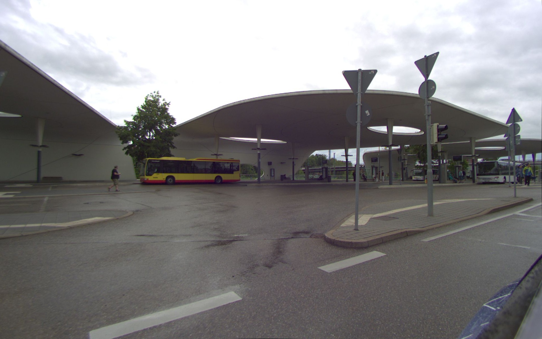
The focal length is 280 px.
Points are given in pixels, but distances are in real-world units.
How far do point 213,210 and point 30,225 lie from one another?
5.24m

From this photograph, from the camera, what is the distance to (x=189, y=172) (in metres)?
34.5

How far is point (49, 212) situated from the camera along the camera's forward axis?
9557 mm

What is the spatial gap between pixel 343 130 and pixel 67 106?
100ft

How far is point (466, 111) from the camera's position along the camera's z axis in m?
28.9

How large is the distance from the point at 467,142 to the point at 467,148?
38.5 feet

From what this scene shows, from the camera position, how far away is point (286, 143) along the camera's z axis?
180 ft

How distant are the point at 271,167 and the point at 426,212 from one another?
49868 millimetres

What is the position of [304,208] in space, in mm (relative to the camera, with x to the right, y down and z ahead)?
(1411, 1567, 10755)

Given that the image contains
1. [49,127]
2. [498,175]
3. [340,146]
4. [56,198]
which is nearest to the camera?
[56,198]

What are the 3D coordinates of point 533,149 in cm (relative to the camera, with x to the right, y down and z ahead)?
(6032, -374, 6344)

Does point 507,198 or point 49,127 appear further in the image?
point 49,127

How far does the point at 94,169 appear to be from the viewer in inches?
1584

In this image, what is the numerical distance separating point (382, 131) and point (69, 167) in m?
44.9

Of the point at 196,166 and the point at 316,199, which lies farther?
the point at 196,166

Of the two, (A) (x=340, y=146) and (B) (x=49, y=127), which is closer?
(B) (x=49, y=127)

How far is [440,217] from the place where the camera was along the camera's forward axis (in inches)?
328

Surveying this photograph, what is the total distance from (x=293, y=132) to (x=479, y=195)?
25.4 meters

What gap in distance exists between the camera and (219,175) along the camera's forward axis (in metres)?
35.1

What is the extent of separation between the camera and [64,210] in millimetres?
10109

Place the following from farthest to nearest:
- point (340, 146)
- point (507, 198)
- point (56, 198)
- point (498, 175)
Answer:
point (340, 146)
point (498, 175)
point (56, 198)
point (507, 198)

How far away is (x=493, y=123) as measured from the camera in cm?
3503

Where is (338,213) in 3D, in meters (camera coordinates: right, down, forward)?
(2.40, 1.54, 9.49)
